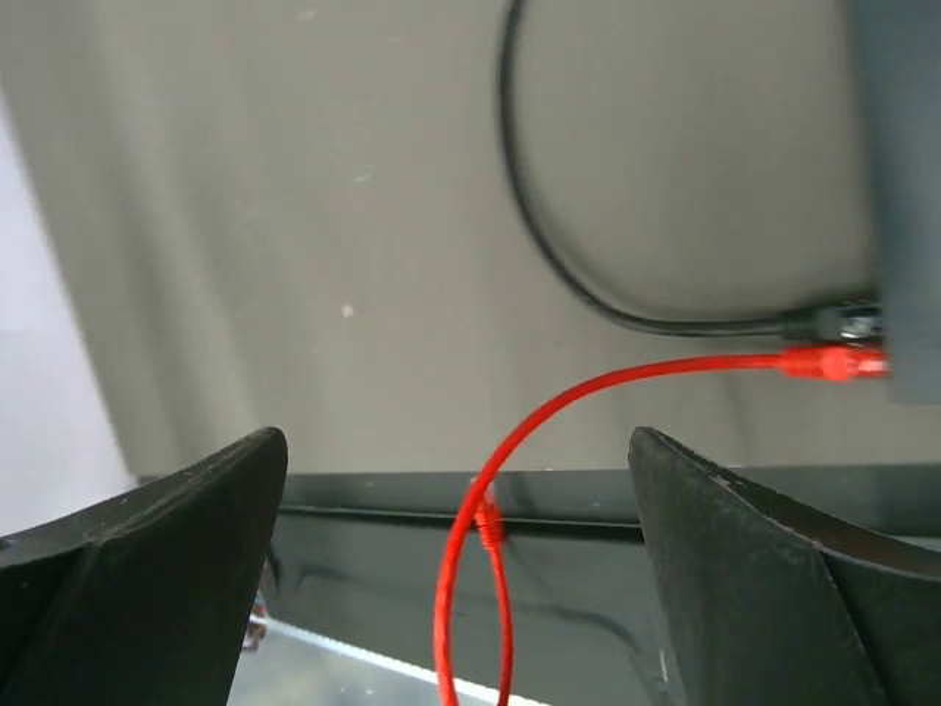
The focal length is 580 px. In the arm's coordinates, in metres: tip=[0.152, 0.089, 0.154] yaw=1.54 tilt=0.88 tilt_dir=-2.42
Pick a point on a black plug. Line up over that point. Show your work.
Black plug: pixel (852, 315)
Going straight down, the gripper lands at: (658, 338)
Error right in the picture: about 0.070 m
Error up in the picture: about 0.021 m
Picture right, in the arm's axes = (cos(yaw), sin(yaw)) = (cos(1.54), sin(1.54)) = (0.031, 1.000)
Picture up, in the arm's axes = (-sin(yaw), cos(yaw)) = (-1.000, 0.031)
Move = error right * picture right + error up * picture up = 0.070 * (0.031, 1.000) + 0.021 * (-1.000, 0.031) = (-0.019, 0.071) m
Target = tip + move = (0.152, 0.089) + (-0.019, 0.071) = (0.133, 0.160) m
Distance to move = sqrt((-0.019)^2 + 0.071^2) = 0.073 m
Already lined up (within 0.02 m)? 0.073 >= 0.02, so no
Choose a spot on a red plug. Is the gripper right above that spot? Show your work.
Red plug: pixel (824, 364)
Going straight down, the gripper lands at: (658, 338)
Error right in the picture: about 0.065 m
Error up in the picture: about 0.003 m
Picture right, in the arm's axes = (cos(yaw), sin(yaw)) = (cos(1.54), sin(1.54)) = (0.031, 1.000)
Picture up, in the arm's axes = (-sin(yaw), cos(yaw)) = (-1.000, 0.031)
Move = error right * picture right + error up * picture up = 0.065 * (0.031, 1.000) + 0.003 * (-1.000, 0.031) = (-0.001, 0.065) m
Target = tip + move = (0.152, 0.089) + (-0.001, 0.065) = (0.151, 0.154) m
Distance to move = sqrt((-0.001)^2 + 0.065^2) = 0.065 m
Lined up (within 0.02 m)? 0.065 >= 0.02, so no
